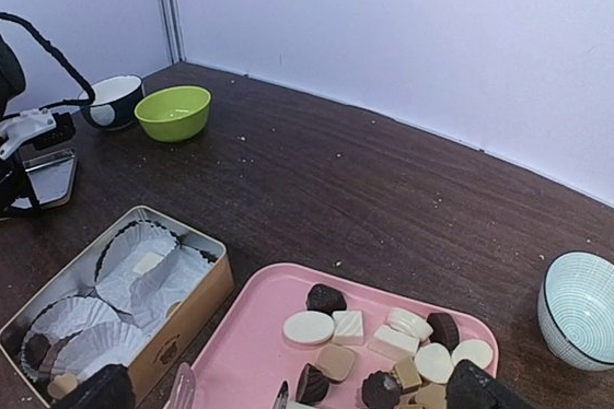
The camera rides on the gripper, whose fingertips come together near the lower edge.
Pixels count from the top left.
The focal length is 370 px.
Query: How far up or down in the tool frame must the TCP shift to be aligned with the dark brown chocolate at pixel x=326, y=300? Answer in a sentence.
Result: Move 11.0 cm down.
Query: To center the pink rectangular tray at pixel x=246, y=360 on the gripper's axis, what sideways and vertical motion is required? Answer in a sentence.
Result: Shift 3.0 cm left and 14.1 cm down.
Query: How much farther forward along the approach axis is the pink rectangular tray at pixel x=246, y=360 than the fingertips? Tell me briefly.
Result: About 13.0 cm.
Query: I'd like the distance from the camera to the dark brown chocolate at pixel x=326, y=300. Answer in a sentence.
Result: It's about 29.1 cm away.
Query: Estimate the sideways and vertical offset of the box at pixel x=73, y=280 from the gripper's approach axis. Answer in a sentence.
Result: Move 19.0 cm left and 10.4 cm down.
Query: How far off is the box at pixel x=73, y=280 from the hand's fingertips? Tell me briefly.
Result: Roughly 27.6 cm.
